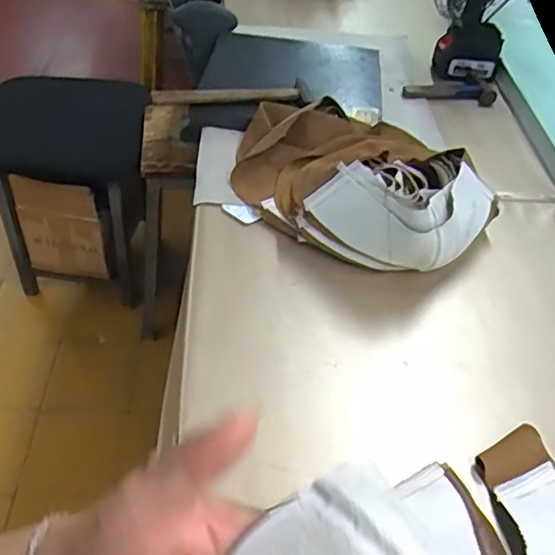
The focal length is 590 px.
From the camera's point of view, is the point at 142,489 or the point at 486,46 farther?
the point at 486,46

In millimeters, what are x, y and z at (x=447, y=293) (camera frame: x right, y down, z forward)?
(204, 20, 708)

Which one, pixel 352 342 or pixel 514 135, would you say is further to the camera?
pixel 514 135

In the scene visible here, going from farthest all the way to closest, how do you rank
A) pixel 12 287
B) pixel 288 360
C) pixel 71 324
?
pixel 12 287, pixel 71 324, pixel 288 360

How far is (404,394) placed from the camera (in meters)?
0.601

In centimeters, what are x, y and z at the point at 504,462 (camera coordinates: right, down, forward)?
(20.8, 17.0, 54.3)

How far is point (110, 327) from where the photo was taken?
1.495 metres

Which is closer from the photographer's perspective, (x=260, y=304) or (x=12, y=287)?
(x=260, y=304)

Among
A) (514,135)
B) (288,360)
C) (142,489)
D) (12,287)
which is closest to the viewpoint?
(142,489)

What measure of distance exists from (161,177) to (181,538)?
1066 millimetres

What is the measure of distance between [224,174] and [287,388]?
0.373m

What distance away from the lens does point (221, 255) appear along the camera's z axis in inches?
27.50

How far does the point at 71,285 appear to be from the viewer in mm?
1508

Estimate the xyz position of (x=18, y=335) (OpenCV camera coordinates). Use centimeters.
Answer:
(-63.3, 14.0, 144.0)

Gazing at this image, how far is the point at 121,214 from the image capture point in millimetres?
1337

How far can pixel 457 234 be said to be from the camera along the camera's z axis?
668mm

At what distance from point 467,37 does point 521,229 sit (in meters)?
0.438

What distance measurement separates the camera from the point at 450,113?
3.360ft

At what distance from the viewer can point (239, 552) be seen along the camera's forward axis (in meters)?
0.212

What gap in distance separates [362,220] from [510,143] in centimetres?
46.9

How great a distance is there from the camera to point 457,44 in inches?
41.96

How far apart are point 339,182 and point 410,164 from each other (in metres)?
0.158

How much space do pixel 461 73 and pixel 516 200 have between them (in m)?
0.354
